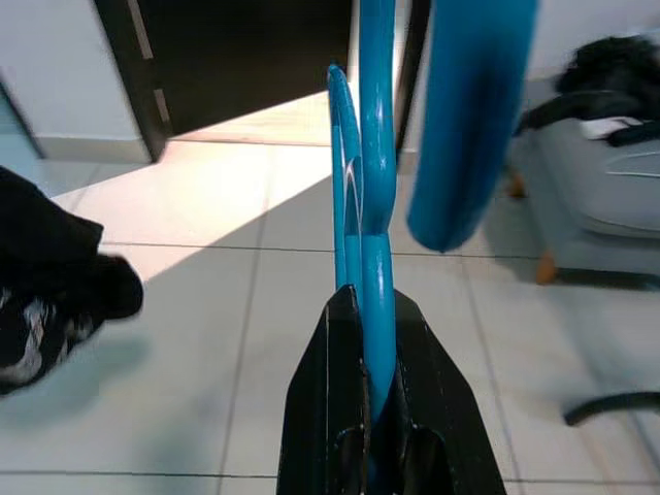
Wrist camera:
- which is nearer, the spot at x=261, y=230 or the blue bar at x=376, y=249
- The blue bar at x=376, y=249 sits closer.
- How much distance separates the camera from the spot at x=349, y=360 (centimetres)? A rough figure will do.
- Estimated at 7 centimetres.
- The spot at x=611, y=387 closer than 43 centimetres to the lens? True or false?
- False
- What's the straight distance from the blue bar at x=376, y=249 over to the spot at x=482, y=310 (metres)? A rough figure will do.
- Around 1.00 metres.
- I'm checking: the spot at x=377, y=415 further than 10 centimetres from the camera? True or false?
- False
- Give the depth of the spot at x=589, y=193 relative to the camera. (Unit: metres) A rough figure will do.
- It's about 0.80 metres away.
